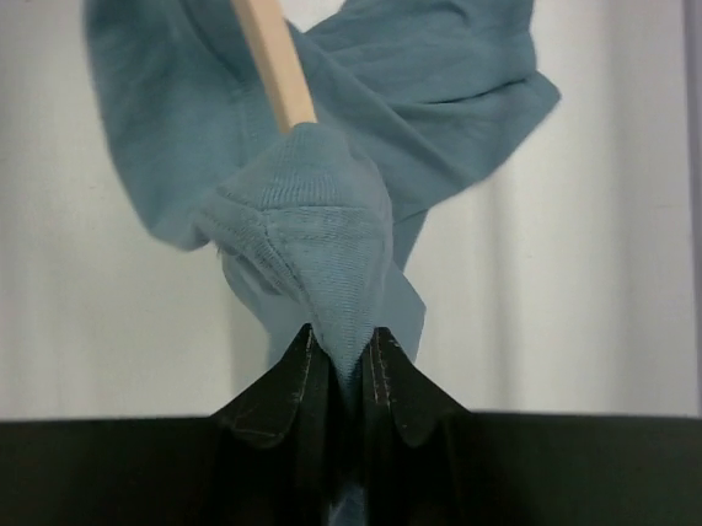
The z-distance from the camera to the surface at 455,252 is 47 cm.
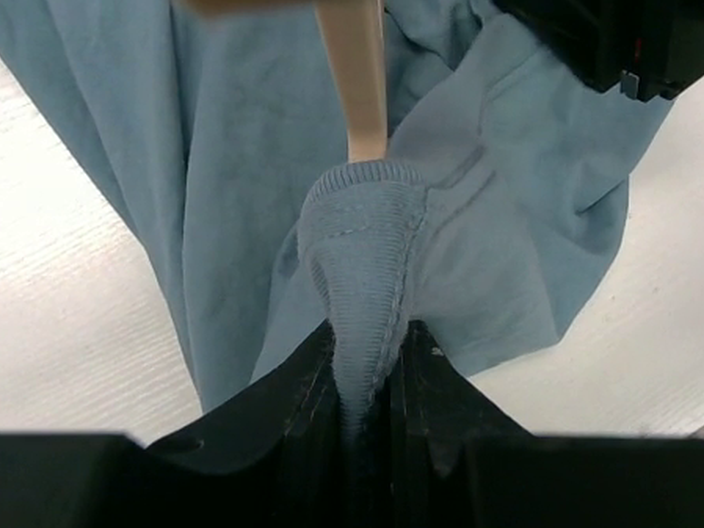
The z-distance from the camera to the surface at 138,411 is 29 cm.
